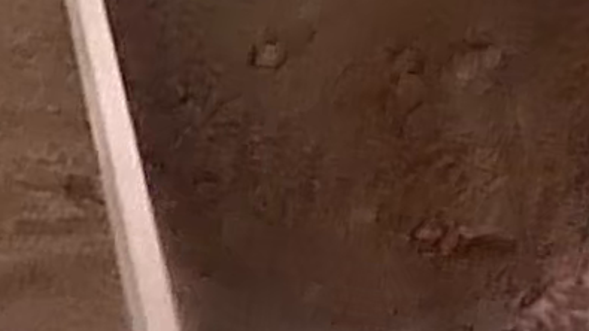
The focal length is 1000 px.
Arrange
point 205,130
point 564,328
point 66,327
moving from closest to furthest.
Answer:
point 564,328, point 66,327, point 205,130

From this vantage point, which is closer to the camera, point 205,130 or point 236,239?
point 236,239

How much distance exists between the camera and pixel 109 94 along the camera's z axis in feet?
2.39

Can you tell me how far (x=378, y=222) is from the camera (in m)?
0.71

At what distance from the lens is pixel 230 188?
0.74m

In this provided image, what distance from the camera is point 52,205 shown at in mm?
751

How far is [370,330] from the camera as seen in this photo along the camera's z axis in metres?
0.66

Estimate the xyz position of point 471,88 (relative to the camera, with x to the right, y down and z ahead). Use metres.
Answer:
(0.141, -0.060, 0.790)

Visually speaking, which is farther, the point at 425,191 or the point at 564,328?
the point at 425,191

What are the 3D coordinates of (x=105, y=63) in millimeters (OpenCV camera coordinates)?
(-137, -73, 744)

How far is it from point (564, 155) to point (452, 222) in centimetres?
10.5

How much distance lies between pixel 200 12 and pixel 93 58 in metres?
0.14

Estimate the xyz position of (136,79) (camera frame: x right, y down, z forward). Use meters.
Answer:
(-0.124, -0.066, 0.805)

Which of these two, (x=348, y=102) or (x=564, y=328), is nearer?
(x=564, y=328)

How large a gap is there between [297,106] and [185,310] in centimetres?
21.0

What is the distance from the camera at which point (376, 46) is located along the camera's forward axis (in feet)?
2.70

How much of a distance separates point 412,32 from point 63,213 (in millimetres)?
317

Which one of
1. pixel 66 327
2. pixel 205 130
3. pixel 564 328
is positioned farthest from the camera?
pixel 205 130

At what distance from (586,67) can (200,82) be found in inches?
12.19

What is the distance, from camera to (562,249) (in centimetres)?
68.5

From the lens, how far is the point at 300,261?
2.274ft

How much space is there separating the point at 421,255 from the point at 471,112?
13.8 centimetres

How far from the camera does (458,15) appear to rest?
0.84m
